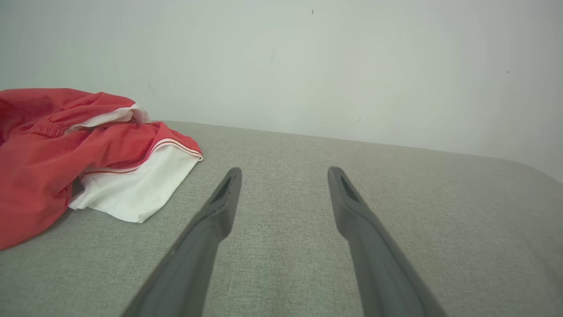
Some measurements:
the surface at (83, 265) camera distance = 19 centimetres.
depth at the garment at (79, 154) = 23 centimetres.
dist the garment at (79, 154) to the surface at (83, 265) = 12 centimetres.
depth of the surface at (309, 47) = 55 centimetres.
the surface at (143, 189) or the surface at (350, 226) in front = The surface at (350, 226).
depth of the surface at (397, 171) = 38 centimetres.
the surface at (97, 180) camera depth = 25 centimetres.
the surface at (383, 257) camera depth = 7 centimetres.
